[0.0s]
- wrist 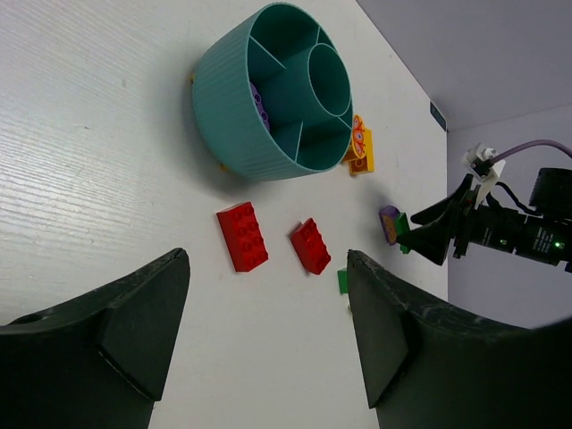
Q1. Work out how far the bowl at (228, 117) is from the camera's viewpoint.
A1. about 11.1 in

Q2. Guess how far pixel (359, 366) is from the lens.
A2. about 19.9 in

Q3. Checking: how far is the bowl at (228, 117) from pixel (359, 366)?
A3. about 15.9 in

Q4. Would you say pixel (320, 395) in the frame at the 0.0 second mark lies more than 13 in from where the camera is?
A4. yes

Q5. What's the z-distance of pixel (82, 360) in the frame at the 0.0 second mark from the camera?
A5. about 2.7 in

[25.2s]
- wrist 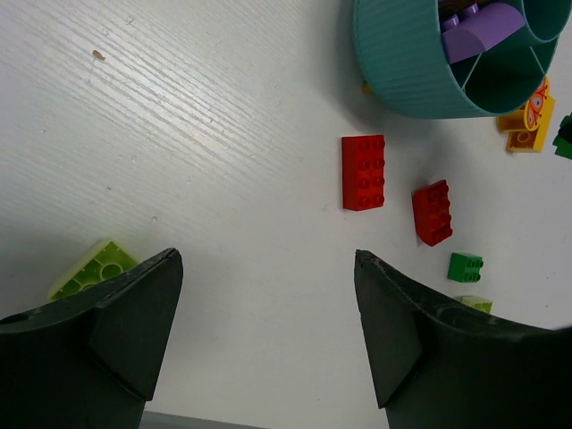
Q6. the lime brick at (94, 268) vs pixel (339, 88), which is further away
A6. pixel (339, 88)

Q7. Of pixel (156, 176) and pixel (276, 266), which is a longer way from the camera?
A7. pixel (276, 266)

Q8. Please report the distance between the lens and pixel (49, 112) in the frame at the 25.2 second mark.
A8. about 7.9 in

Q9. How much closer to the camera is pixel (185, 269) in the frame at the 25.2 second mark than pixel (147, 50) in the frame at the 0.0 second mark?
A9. 1.9 in

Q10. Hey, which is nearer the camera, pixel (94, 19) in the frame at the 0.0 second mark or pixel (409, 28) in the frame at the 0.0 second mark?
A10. pixel (94, 19) in the frame at the 0.0 second mark

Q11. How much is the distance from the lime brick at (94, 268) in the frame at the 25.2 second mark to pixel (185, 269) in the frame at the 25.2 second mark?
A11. about 2.5 in

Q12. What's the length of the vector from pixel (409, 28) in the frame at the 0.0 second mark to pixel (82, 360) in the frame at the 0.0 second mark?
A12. about 29.0 in

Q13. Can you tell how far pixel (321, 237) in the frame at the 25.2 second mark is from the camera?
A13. about 12.2 in

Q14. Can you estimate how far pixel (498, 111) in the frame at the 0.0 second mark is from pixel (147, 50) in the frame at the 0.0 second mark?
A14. about 33.3 in

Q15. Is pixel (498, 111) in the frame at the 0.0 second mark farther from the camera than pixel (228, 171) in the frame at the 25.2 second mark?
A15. yes

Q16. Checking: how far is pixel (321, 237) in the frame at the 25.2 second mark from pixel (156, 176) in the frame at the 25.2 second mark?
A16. about 5.8 in

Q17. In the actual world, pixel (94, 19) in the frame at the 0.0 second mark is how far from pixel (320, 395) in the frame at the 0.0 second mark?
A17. about 18.0 in

